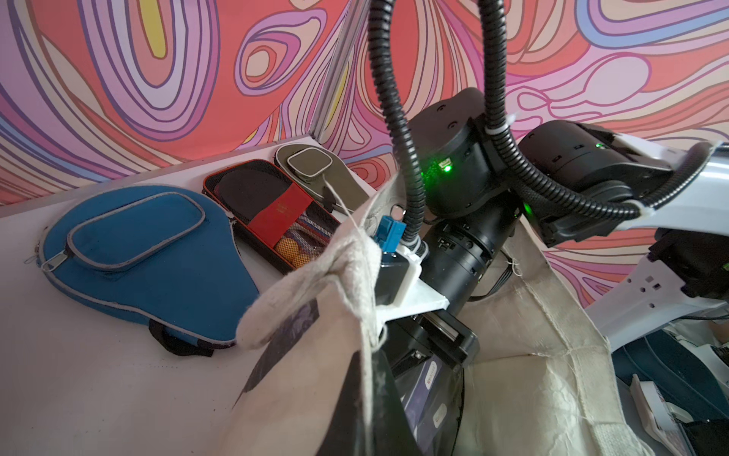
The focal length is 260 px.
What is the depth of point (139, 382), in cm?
27.5
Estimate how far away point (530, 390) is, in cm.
24.2
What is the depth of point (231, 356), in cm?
33.5
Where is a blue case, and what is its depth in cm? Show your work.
Location: (140, 252)
Edge pixels: (122, 318), (191, 191)
Size in pixels = sqrt((191 - 122)^2 + (318 - 191)^2) = 145 px
True size: about 19.9 cm
Distance from the camera = focal length * true size / size in pixels = 260 * 19.9 / 145 = 35.7 cm
